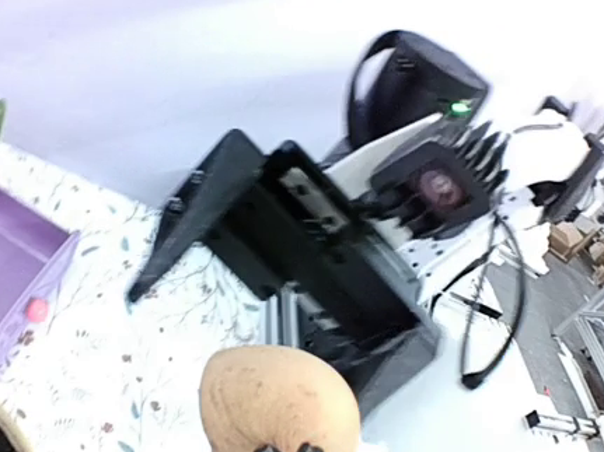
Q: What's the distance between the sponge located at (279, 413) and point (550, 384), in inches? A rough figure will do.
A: 124 inches.
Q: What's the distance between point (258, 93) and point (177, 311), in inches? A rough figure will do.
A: 12 inches.
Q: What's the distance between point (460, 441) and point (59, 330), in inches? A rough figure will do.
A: 22 inches.
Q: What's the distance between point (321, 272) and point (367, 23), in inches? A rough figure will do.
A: 18 inches.
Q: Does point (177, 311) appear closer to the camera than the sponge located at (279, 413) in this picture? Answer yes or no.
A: No.
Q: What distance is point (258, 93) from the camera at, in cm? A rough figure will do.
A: 61 centimetres.
